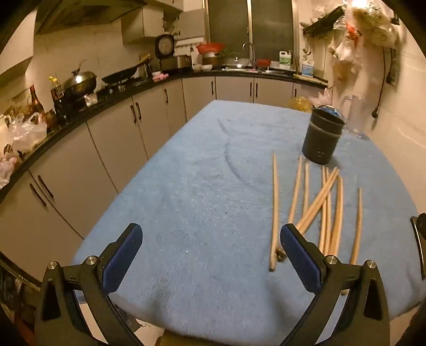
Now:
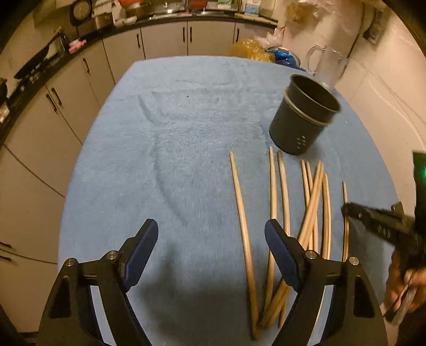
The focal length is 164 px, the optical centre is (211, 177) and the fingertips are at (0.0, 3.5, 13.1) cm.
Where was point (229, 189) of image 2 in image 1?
[269, 169]
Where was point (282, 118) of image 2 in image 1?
[308, 136]
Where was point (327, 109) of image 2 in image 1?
[337, 124]
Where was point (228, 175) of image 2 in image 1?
[270, 163]
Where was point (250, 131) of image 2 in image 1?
[289, 147]
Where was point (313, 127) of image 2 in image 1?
[328, 138]
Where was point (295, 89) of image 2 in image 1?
[315, 116]
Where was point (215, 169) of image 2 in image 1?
[263, 159]
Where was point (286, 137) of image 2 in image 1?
[311, 149]
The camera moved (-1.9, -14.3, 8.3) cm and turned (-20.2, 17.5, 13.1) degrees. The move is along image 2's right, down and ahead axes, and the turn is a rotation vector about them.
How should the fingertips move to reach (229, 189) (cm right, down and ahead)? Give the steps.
Same point in image 1: (269, 169)
Lens distortion: small
Corrected for the turn = (269, 169) rotated by (20.2, -17.5, -13.1) degrees = (209, 102)
Disparity in y = 102 - 189 = -87 px
Pixels from centre = 102 - 177 = -75 px
Depth = (focal length · move down - pixels from centre · move ahead) / disparity = (164 · (-14.3) - (-75) · 8.3) / (-87) = (-2345.2 - (-622.5)) / (-87) = -1722.7 / (-87) = 19.8 cm
Right of the camera = (x - centre x) · depth / focal length = (229 - 211) · 19.8 / 164 = 2.2 cm
Down from the camera = (y - centre y) · depth / focal length = (189 - 177) · 19.8 / 164 = 1.4 cm
From the fingertips = (right, down, depth) - fingertips = (2.2, 1.4, 19.8) - (0.0, 3.5, 13.1) = (2.2, -2.1, 6.7) cm
Would closing now pinch that exact spot? no
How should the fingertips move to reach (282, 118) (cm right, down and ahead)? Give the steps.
Same point in image 1: (308, 136)
Lens distortion: too large to triangulate
Depth ≈ 19.5 cm
Right of the camera ≈ 9.4 cm
Down from the camera ≈ -8.0 cm
From the fingertips = (right, down, depth) - fingertips = (9.4, -8.0, 19.5) - (0.0, 3.5, 13.1) = (9.4, -11.5, 6.4) cm
Would closing now pinch that exact spot? no
